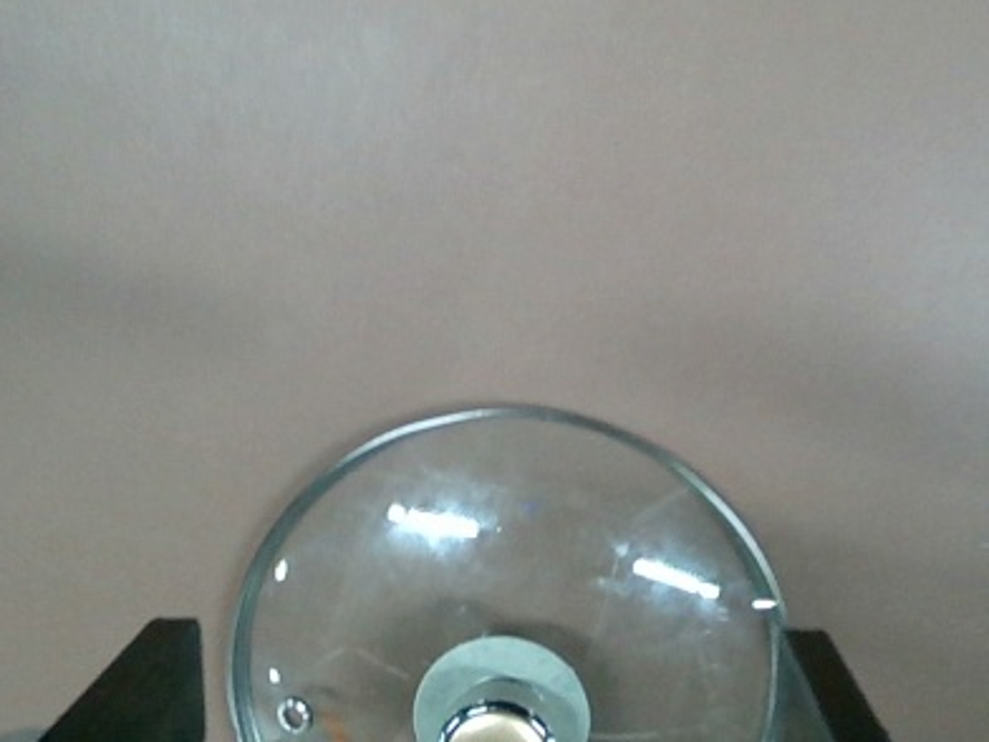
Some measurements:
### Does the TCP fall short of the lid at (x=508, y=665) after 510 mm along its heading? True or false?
False.

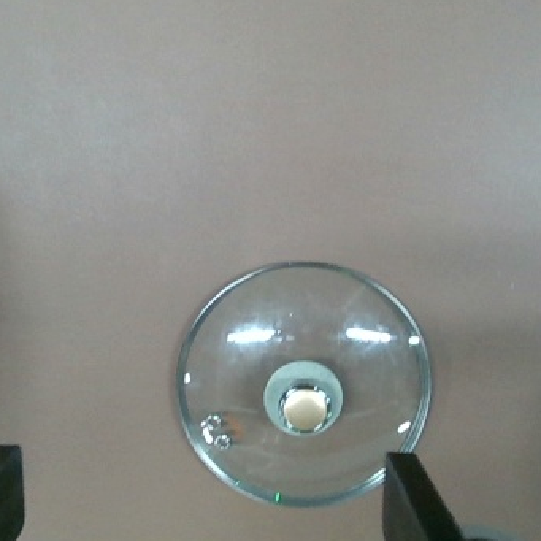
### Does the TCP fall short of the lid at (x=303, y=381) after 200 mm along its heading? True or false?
True.

